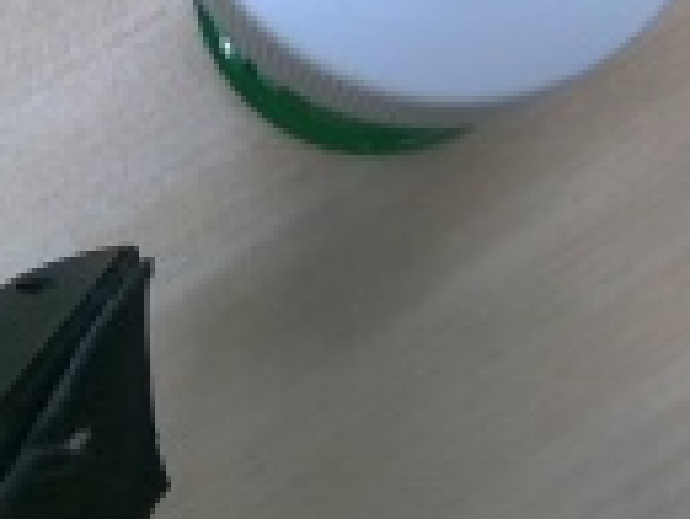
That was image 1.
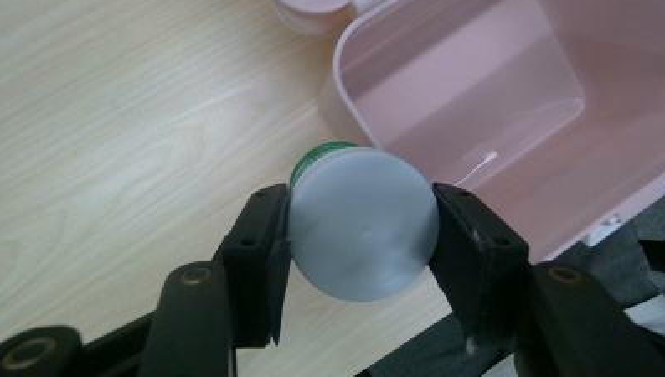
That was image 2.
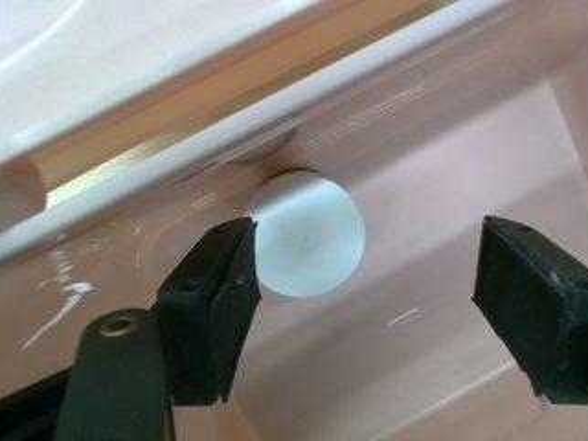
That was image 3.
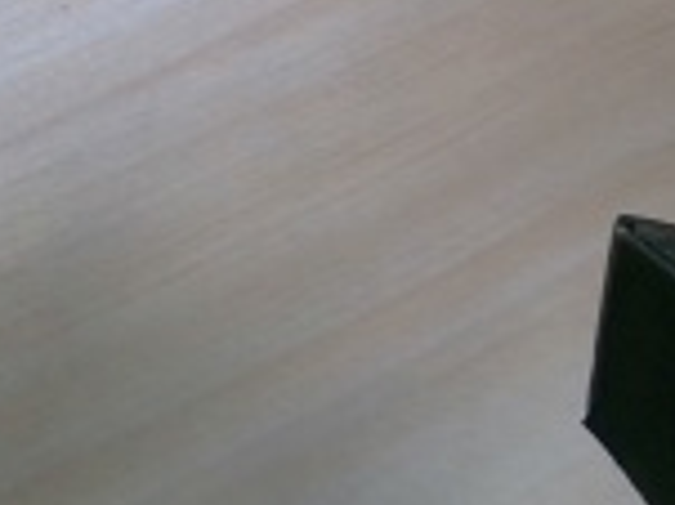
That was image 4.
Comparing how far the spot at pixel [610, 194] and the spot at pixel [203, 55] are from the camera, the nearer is the spot at pixel [203, 55].
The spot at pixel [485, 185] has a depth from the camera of 16.2 cm.
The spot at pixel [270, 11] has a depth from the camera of 14.7 cm.
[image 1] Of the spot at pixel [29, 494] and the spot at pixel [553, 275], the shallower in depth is the spot at pixel [29, 494].
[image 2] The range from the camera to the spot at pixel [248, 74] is 28.1 cm.
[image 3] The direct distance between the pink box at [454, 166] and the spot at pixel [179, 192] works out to 12.4 cm.
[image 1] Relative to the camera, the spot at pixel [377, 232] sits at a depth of 13.5 cm.
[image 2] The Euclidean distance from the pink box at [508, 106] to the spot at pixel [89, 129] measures 33.9 cm.
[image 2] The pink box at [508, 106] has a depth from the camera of 31.6 cm.
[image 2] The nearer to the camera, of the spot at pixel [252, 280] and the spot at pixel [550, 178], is the spot at pixel [252, 280].
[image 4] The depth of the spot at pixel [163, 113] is 14.1 cm.
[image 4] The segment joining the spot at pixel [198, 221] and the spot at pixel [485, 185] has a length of 4.8 cm.
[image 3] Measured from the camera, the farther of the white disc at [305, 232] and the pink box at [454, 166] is the pink box.
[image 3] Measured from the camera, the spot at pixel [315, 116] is 17.1 cm away.
